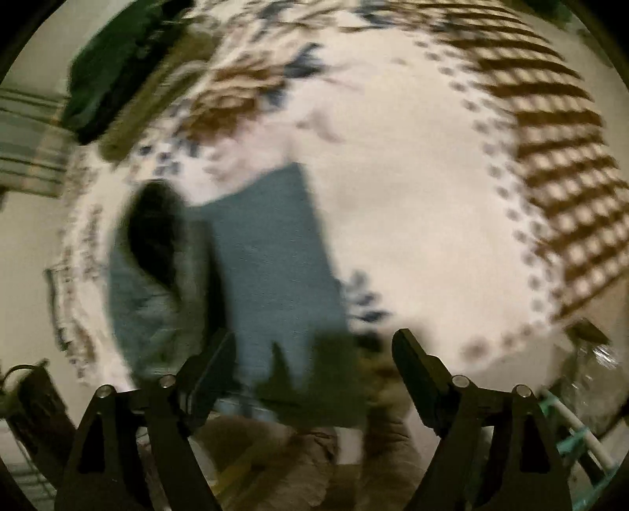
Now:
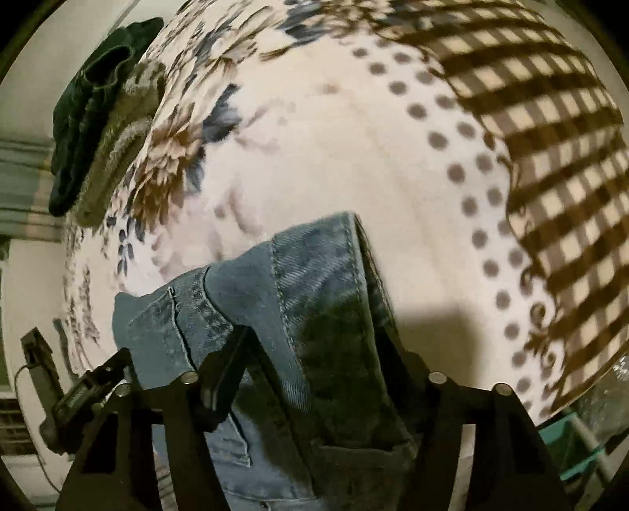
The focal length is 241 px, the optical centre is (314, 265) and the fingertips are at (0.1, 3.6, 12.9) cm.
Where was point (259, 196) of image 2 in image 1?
[344, 118]
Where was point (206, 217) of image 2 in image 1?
[287, 129]
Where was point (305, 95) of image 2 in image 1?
[382, 61]
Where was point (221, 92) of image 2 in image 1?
[302, 46]
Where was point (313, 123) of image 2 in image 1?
[388, 80]
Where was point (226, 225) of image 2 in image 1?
[309, 135]
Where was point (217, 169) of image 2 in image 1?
[303, 95]
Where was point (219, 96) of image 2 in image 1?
[301, 49]
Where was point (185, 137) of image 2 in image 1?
[262, 73]
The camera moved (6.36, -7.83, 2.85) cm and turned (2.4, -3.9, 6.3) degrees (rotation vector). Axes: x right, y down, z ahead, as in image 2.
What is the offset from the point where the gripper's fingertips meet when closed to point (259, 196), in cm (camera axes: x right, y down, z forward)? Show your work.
In image 1: (344, 118)
Lens distortion: large, but it mostly cancels out here
With the camera's turn undone = (344, 118) rotated by (-2.4, 3.9, -6.3) degrees = (344, 127)
Disparity in x = 344 - 259 = 85 px
Pixels from centre = 344 - 314 = 30 px
Depth = (focal length × move right - pixels from centre × move ahead) / disparity = (241 × 6.36 - 30 × 2.85) / 85 = (1532.76 - 85.5) / 85 = 1447.26 / 85 = 17.0 cm
Right of the camera ≈ -4.0 cm
Down from the camera ≈ -5.1 cm
From the fingertips = (right, down, depth) - fingertips = (-4.0, -5.1, 17.0) - (0.1, 3.6, 12.9) = (-4.1, -8.7, 4.1) cm
Would closing now pinch that exact spot? no
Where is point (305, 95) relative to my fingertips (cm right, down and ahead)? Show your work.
In image 1: (382, 61)
Lens distortion: too large to triangulate
Depth by eye ≈ 14.5 cm
Right of the camera ≈ -0.7 cm
Down from the camera ≈ -12.5 cm
From the fingertips = (right, down, depth) - fingertips = (-0.7, -12.5, 14.5) - (0.1, 3.6, 12.9) = (-0.8, -16.1, 1.6) cm
Would closing now pinch that exact spot? no
